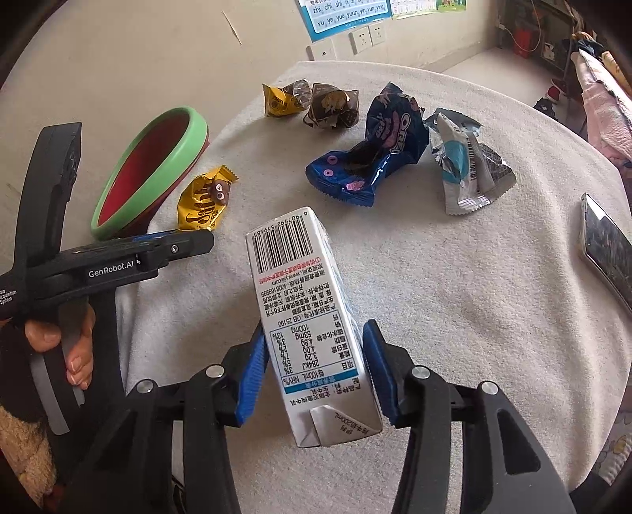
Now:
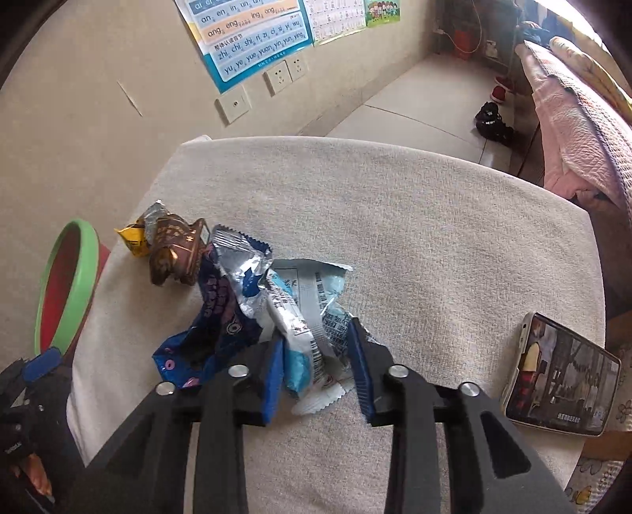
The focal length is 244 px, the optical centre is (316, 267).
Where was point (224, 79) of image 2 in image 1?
[316, 31]
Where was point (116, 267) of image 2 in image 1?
[238, 131]
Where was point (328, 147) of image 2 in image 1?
[440, 78]
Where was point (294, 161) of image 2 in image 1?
[417, 80]
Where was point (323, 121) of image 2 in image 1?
hidden
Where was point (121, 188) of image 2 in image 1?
[211, 105]
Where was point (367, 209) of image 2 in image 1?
[475, 112]
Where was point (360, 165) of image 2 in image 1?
[465, 91]
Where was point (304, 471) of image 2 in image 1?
[457, 269]
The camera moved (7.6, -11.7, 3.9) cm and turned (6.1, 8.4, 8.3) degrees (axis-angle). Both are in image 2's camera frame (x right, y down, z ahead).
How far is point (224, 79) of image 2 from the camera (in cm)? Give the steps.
Match in image 1: (316, 31)
Lens distortion: too large to triangulate
Depth by eye ≈ 45.1 cm
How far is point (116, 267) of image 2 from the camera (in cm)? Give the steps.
Match in image 1: (238, 131)
Lens distortion: too large to triangulate
Depth by eye ≈ 20.7 cm
